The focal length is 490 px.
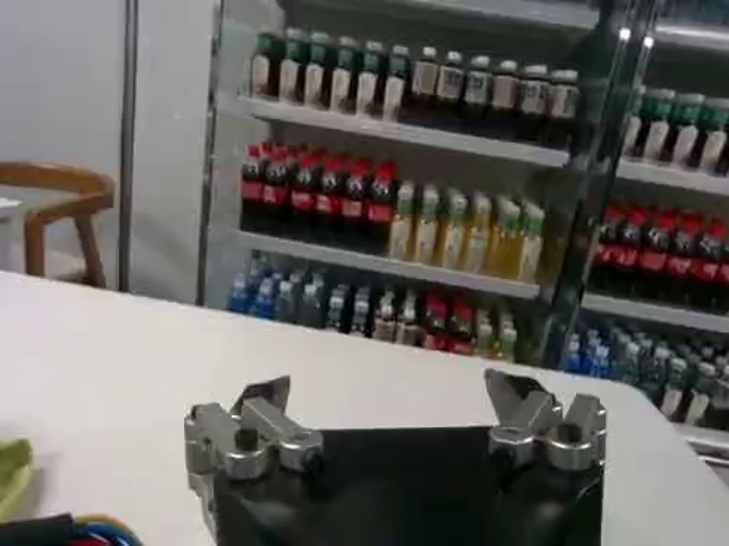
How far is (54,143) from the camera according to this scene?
2.05 meters

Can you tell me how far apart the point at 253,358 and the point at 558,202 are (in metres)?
1.02

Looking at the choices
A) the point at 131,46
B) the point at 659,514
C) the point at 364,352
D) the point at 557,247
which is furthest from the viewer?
the point at 131,46

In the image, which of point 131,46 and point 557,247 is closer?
point 557,247

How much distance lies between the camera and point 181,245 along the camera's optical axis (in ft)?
6.82

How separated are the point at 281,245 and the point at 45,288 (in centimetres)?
74.1

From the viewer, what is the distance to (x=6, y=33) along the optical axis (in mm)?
1976

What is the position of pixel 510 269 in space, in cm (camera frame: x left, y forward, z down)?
(-40.6, 135.9, -1.0)

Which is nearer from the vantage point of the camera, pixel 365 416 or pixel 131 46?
pixel 365 416

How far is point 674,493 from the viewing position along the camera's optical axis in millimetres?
428

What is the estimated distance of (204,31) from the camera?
6.088ft

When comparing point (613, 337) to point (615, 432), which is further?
point (613, 337)

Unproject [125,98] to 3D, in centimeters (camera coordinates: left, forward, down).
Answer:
(93.4, 195.1, -68.1)

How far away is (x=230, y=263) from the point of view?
1.67m

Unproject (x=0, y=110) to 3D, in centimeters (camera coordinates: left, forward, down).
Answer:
(149.2, 205.6, -66.6)

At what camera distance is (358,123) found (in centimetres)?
129.6

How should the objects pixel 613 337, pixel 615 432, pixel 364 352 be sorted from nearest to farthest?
pixel 615 432
pixel 364 352
pixel 613 337

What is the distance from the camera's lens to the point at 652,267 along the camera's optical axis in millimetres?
1307

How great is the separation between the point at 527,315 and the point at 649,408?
836mm

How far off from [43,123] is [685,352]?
2.50m

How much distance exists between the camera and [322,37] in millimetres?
1304

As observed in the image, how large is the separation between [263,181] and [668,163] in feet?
3.60

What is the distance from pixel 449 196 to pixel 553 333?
0.46 metres
